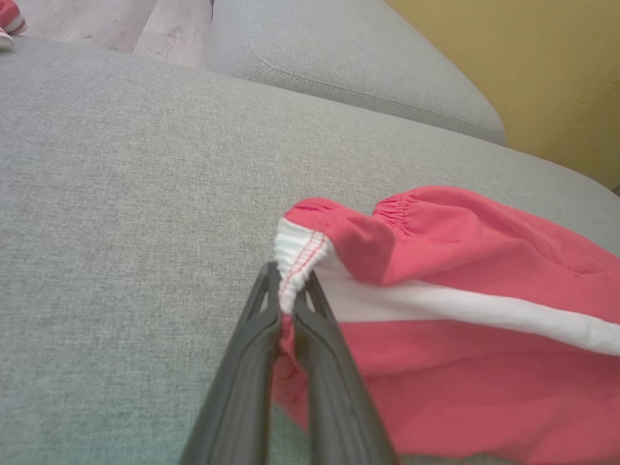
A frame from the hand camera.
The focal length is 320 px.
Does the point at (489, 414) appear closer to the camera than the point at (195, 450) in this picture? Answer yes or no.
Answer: No.
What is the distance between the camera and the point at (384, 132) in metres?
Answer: 0.319 m.
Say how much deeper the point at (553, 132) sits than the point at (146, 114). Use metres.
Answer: 0.435 m.
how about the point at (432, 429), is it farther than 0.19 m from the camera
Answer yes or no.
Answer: No.
